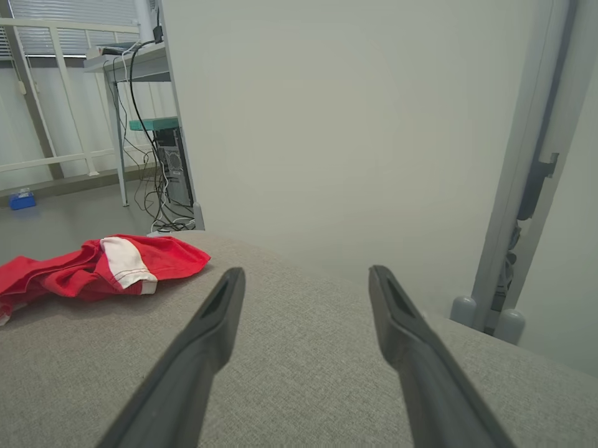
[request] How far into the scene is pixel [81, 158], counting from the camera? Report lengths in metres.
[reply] 2.092 metres
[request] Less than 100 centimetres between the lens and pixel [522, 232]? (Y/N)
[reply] Y
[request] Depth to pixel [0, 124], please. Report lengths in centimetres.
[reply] 178.4 centimetres
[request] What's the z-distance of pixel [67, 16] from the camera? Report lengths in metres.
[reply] 1.887 metres
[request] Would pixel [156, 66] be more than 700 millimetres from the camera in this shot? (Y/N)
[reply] Y
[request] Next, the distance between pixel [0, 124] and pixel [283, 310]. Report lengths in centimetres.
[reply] 235.9 centimetres
